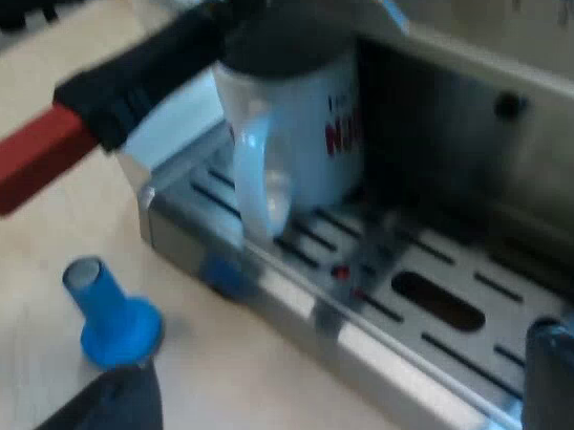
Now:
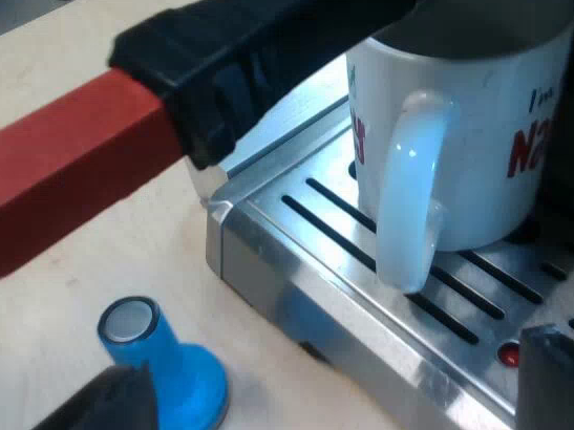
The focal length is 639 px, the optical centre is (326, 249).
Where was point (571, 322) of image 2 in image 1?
[378, 248]
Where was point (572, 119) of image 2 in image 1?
[380, 115]
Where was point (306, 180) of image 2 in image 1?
[208, 171]
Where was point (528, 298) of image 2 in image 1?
[354, 236]
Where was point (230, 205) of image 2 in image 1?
[153, 193]
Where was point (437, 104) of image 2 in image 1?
[264, 109]
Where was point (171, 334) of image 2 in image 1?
[114, 282]
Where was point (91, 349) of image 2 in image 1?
[60, 305]
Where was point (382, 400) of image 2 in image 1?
[265, 315]
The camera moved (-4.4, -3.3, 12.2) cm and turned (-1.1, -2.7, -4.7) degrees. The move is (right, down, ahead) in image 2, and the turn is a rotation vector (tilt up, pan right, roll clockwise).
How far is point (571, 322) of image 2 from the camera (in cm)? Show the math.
Match in image 1: (378, 248)
Lens distortion: small
Without the rotation = (378, 248) rotated by (1.1, 2.7, 4.7) degrees = (409, 241)
Disparity in x = 409 - 571 = -162 px
Pixels from centre = 409 - 326 = 83 px
Depth = (focal length × move right - pixels from centre × move ahead) / disparity = (639 × (-4.4) - 83 × 12.2) / (-162) = (-2811.6 - 1012.6) / (-162) = -3824.2 / (-162) = 23.6 cm
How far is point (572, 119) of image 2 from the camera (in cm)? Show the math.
Match in image 1: (380, 115)
Lens distortion: small
Without the rotation = (380, 115) rotated by (1.1, 2.7, 4.7) degrees = (422, 108)
Disparity in x = 422 - 572 = -150 px
Pixels from centre = 422 - 326 = 96 px
Depth = (focal length × move right - pixels from centre × move ahead) / disparity = (639 × (-4.4) - 96 × 12.2) / (-150) = (-2811.6 - 1171.2) / (-150) = -3982.8 / (-150) = 26.6 cm
